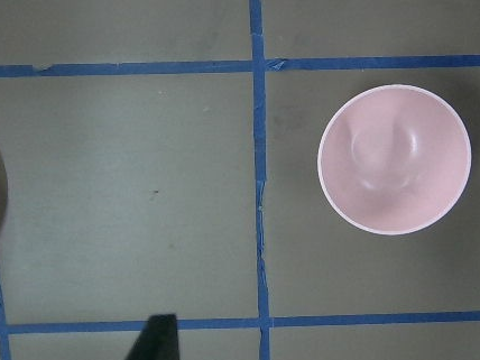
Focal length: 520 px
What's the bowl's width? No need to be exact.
Around 0.12m.
